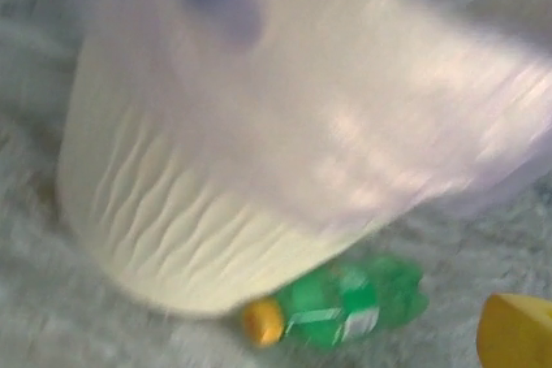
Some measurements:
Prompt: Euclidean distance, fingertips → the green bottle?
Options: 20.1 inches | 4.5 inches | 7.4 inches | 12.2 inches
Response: 12.2 inches

